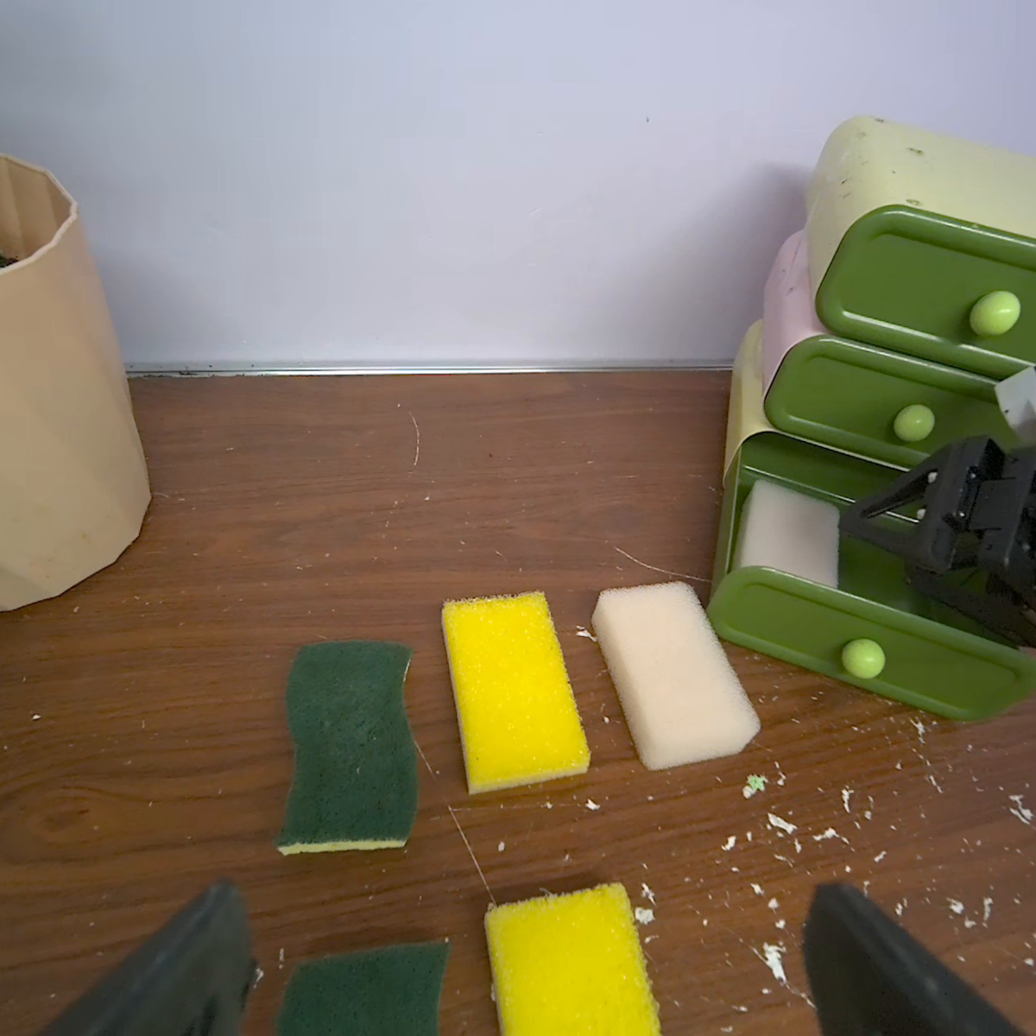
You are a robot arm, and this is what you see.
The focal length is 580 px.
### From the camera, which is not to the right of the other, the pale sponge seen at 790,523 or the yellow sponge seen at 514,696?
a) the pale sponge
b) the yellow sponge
b) the yellow sponge

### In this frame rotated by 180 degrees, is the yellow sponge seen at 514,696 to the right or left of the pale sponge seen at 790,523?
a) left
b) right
b) right

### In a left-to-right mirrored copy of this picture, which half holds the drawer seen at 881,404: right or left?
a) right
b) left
b) left

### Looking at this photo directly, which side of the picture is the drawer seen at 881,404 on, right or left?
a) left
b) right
b) right

